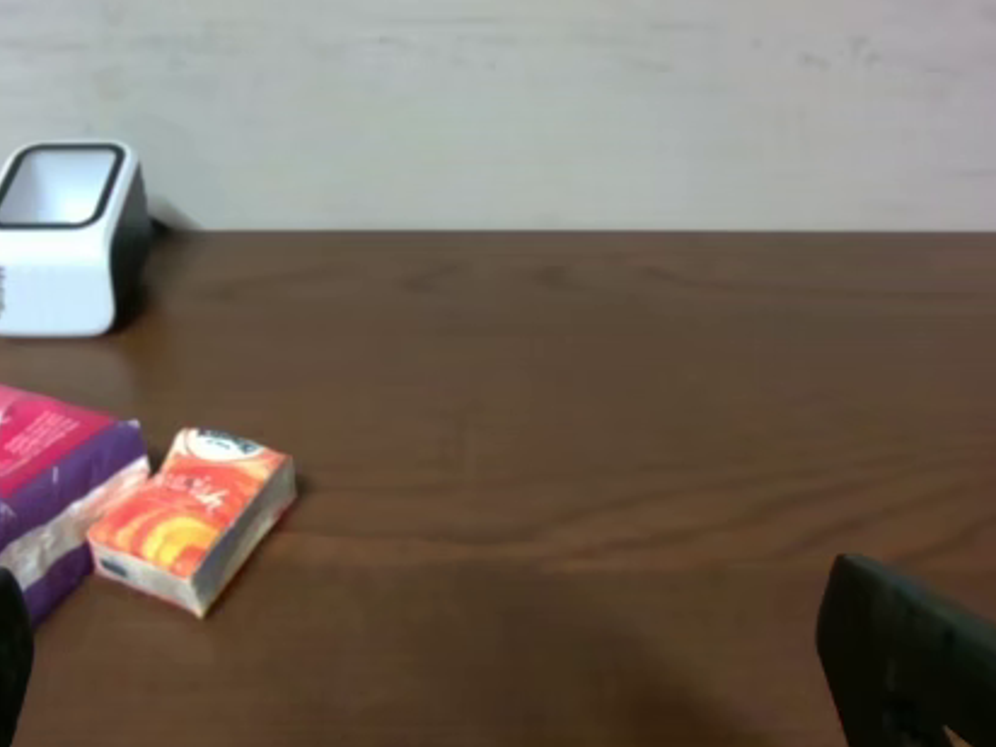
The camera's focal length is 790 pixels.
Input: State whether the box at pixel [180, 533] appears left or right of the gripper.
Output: left
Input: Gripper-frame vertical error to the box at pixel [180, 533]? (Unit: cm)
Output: down: 11.3 cm
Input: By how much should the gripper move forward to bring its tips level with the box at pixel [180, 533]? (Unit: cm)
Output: 16.6 cm
